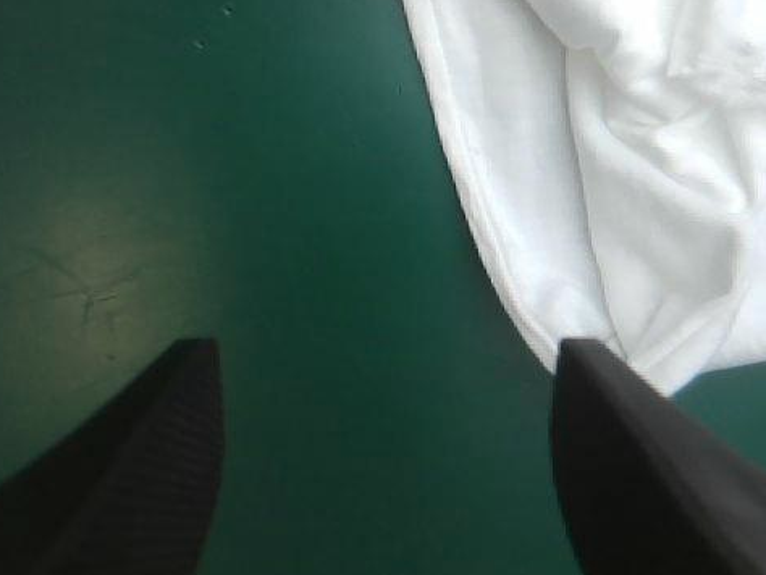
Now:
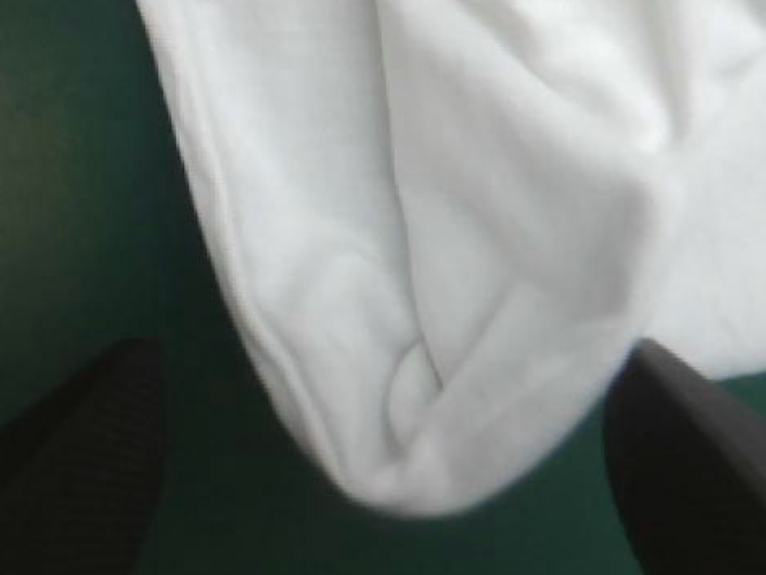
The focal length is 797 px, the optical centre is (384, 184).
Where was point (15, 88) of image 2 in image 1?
[383, 205]
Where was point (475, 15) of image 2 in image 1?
[634, 150]
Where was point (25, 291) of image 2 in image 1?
[384, 318]
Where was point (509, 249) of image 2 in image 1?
[665, 273]
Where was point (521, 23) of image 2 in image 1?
[660, 152]
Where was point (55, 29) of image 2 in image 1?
[405, 173]
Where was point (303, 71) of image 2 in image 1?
[536, 186]
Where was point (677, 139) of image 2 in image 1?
[751, 205]
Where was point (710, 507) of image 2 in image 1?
on the gripper
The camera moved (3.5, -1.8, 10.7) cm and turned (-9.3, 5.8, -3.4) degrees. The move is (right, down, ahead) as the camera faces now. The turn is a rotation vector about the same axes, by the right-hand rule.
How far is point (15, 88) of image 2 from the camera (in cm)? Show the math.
In image 1: (383, 205)
Lens distortion: small
With the camera's turn undone = (383, 205) rotated by (9.3, -5.8, 3.4) degrees = (304, 72)
Parallax in x = 304 - 15 = 289 px
Pixels from centre = 304 - 384 = -80 px
Depth = (focal length × move right - pixels from centre × move ahead) / parallax = (797 × 3.5 - (-80) × 10.7) / 289 = (2789.5 - (-856)) / 289 = 3645.5 / 289 = 12.6 cm
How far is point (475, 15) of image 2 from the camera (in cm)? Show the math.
In image 1: (634, 150)
Lens distortion: small
With the camera's turn undone = (634, 150) rotated by (9.3, -5.8, 3.4) degrees = (557, 34)
Parallax in x = 557 - 475 = 82 px
Pixels from centre = 557 - 384 = 173 px
Depth = (focal length × move right - pixels from centre × move ahead) / parallax = (797 × 3.5 - 173 × 10.7) / 82 = (2789.5 - 1851.1) / 82 = 938.4 / 82 = 11.4 cm
